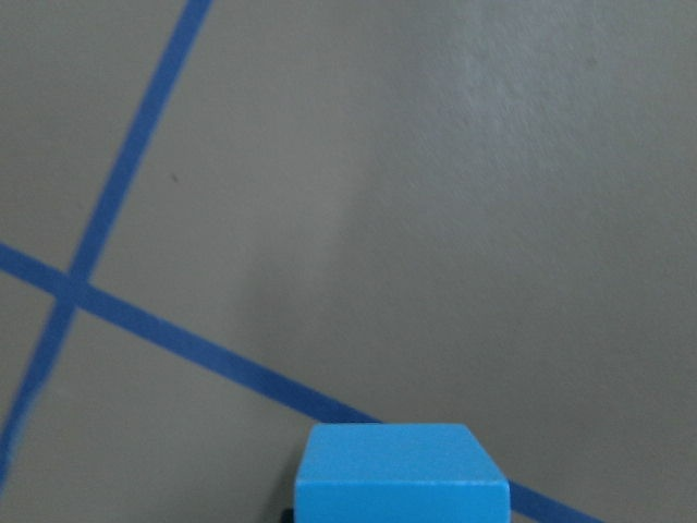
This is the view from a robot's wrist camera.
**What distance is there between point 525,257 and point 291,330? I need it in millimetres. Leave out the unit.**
100

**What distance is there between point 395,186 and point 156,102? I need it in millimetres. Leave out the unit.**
111

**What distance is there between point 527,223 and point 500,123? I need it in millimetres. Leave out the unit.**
43

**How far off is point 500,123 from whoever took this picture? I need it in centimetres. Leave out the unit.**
20.9

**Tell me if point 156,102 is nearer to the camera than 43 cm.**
Yes.

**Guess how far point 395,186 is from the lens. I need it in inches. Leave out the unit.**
8.3

